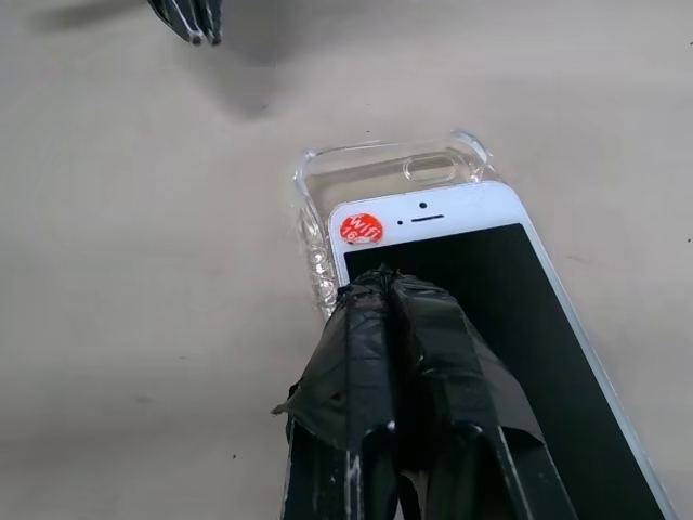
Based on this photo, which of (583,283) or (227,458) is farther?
(583,283)

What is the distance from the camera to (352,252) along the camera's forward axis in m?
0.102

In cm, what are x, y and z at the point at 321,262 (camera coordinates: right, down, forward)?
(-0.5, 0.1, 10.7)

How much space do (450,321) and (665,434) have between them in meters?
0.061

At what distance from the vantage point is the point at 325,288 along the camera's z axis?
4.09 inches

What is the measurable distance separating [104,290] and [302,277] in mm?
47

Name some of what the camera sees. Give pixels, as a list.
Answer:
- white smartphone (509, 326)

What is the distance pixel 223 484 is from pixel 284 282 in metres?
0.045

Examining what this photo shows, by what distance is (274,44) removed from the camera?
0.133 m

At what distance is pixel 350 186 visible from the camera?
115mm

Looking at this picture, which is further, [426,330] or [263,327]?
[263,327]

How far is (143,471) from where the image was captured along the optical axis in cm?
8.4

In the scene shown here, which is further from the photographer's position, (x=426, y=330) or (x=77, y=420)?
(x=77, y=420)

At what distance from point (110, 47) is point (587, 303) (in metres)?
0.156

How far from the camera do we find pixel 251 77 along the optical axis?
127mm

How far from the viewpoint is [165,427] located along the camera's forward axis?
0.289 ft

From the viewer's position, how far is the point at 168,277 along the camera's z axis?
103mm

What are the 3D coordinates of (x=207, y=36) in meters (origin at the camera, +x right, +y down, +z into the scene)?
(-0.038, -0.064, 0.122)
